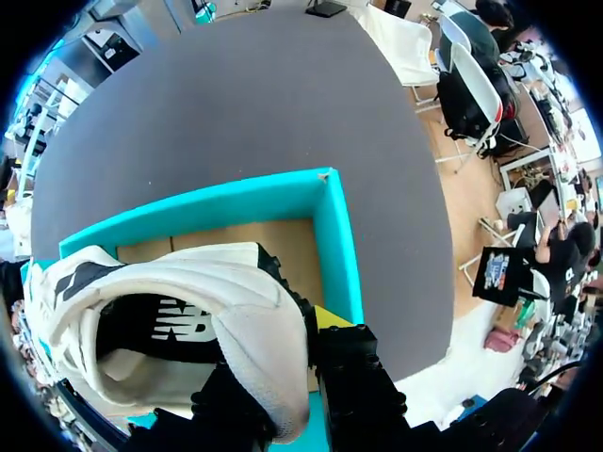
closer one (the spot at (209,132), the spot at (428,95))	The spot at (209,132).
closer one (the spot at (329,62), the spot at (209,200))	The spot at (209,200).
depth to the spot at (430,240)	10.7 inches.
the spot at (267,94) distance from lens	10.9 inches.
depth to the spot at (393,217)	10.7 inches.
